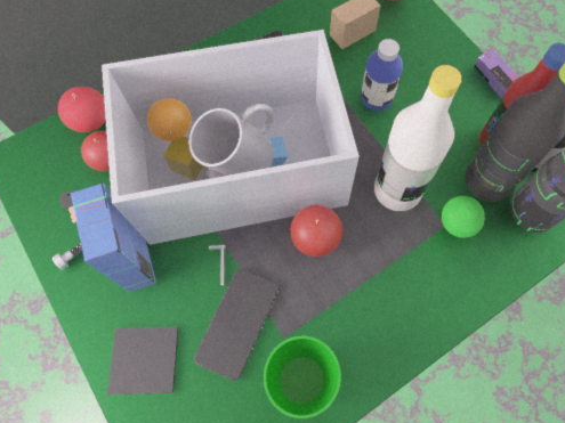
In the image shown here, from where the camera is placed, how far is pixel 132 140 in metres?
0.774

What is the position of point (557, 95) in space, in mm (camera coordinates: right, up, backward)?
(308, 130, -566)

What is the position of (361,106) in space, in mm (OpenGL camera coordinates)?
(132, 176, -869)

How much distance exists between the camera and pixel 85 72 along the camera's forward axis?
121.8 cm

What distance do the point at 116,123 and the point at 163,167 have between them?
14.8 centimetres

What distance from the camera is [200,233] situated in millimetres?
794

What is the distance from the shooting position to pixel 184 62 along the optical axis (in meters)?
0.719

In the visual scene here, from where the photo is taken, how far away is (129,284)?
2.441 ft

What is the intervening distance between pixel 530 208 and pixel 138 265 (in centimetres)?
54.1

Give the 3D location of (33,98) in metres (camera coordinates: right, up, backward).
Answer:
(-0.550, 0.253, -1.202)

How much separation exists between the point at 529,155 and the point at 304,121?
354 millimetres

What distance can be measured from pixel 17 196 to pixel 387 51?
0.597 meters

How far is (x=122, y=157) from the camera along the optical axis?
0.696 m

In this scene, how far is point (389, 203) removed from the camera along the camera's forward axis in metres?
0.785

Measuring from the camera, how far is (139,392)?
2.370ft

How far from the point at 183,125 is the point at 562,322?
4.414 ft

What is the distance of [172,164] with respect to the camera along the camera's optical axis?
0.803m
